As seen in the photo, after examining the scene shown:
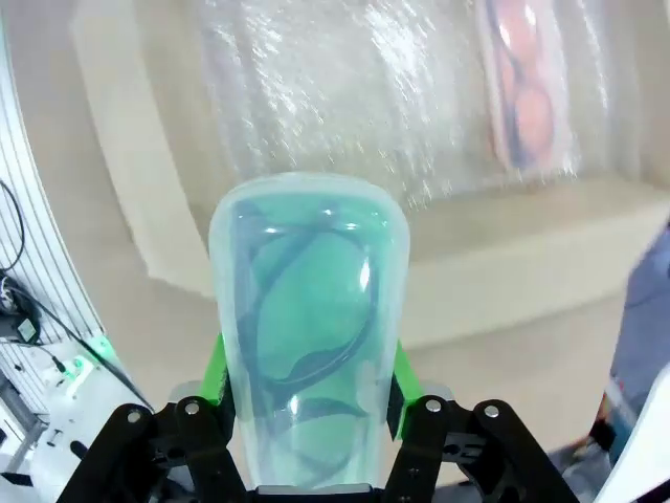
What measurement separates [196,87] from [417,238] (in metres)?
0.19

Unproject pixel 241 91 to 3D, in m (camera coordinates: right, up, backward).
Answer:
(-0.071, 0.125, -0.259)

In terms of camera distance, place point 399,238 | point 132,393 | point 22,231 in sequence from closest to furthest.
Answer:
point 399,238 < point 22,231 < point 132,393

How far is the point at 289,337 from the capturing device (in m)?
0.11

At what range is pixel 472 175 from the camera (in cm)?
29.4

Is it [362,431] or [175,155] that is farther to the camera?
[175,155]

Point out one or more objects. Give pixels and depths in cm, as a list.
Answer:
- pink case [525, 94]: 24.7 cm
- bubble wrap [314, 83]: 26.4 cm
- mint case [304, 315]: 11.1 cm

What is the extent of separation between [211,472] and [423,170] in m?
0.27

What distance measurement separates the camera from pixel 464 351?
14.91 inches

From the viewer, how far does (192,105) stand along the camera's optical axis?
21.9cm

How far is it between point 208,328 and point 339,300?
11.48 inches

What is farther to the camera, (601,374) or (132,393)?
(132,393)

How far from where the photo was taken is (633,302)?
1.42m

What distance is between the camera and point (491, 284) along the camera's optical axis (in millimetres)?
258

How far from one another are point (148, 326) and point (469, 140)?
1.179 feet

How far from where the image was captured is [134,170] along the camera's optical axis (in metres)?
0.23

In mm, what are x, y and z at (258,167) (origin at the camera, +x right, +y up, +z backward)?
(-60, 71, -284)

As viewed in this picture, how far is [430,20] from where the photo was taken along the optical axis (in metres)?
0.24
